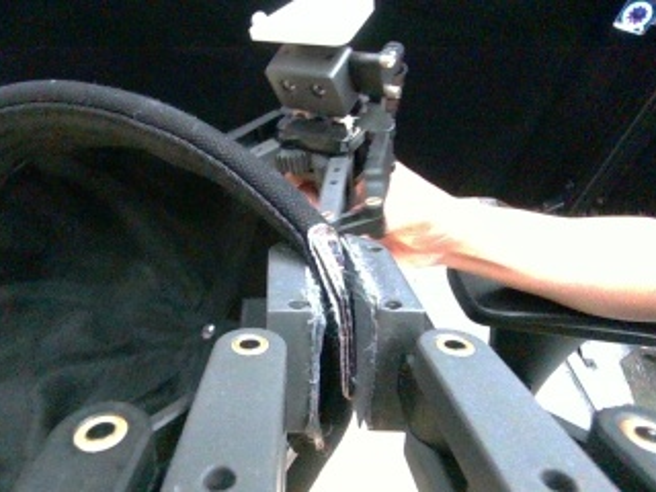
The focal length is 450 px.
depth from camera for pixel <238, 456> ~5.1 centimeters
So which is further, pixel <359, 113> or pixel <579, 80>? pixel <579, 80>
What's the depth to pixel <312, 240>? ~9.3 centimeters
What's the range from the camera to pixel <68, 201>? ~17.5 centimeters
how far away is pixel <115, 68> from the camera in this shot ~80.2 centimeters
